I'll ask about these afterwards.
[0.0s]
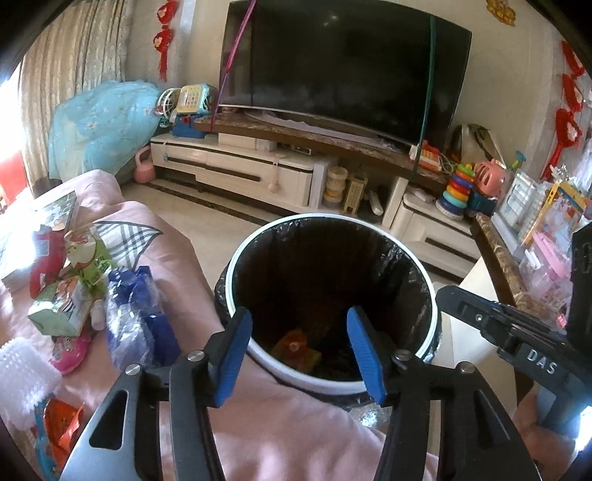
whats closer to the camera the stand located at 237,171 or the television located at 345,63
The television.

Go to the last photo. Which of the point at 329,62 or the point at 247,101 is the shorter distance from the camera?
The point at 329,62.

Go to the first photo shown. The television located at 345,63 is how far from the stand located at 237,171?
72.0 centimetres.

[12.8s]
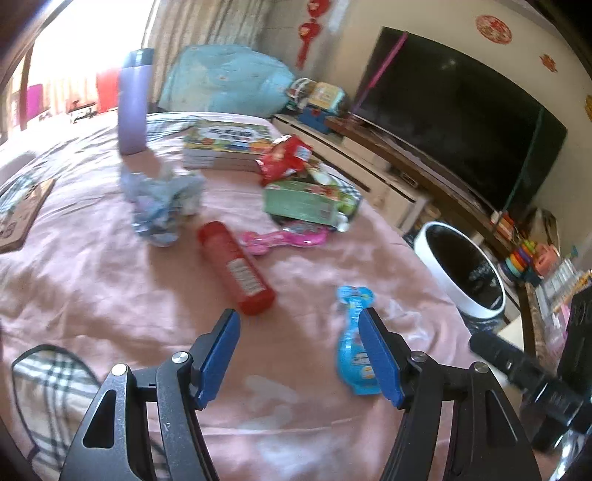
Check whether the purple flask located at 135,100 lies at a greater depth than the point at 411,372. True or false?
True.

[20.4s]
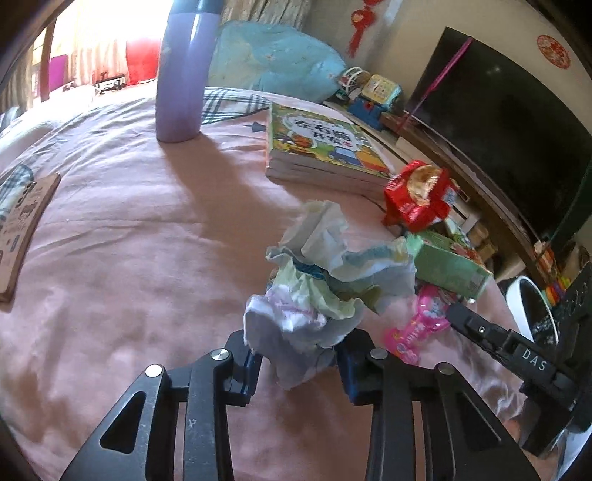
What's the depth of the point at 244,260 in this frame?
14.0 centimetres.

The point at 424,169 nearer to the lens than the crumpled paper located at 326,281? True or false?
False.

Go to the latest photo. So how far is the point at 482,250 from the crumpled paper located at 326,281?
118.5 centimetres.

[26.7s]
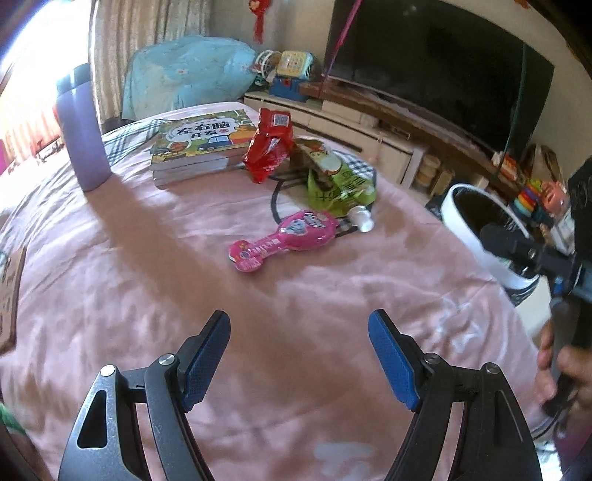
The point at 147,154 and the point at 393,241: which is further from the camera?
The point at 147,154.

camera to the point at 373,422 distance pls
11.0 centimetres.

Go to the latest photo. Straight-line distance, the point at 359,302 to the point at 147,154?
35.5 centimetres.

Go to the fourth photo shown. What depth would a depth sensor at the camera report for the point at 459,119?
77.8 centimetres.

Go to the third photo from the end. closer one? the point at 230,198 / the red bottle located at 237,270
The red bottle located at 237,270.

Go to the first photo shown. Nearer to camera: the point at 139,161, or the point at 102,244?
The point at 102,244.

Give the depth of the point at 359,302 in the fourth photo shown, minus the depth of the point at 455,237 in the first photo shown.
-68.2 centimetres.

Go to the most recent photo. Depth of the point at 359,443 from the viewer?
10.1 centimetres.

